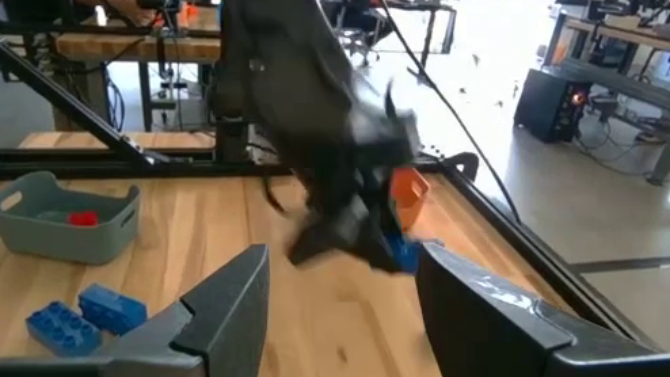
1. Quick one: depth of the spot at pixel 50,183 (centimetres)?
I'd say 53.1 cm.
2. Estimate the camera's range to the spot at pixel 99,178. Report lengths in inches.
It's about 25.3 in away.
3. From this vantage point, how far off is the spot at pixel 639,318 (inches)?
It's about 68.4 in away.
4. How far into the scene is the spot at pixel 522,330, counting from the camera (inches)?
Roughly 2.6 in from the viewpoint.
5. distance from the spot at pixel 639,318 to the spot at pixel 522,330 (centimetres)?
About 207.8 cm.
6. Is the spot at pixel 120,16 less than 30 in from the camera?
No.
